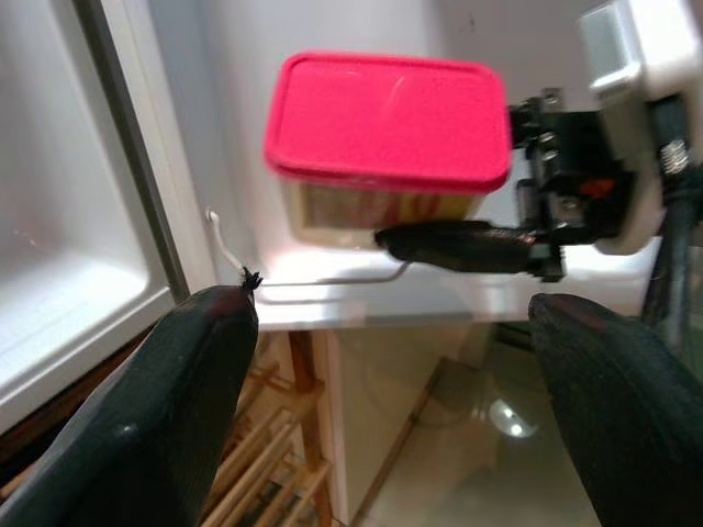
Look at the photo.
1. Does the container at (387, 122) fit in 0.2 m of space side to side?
yes
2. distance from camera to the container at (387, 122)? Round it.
17 cm.
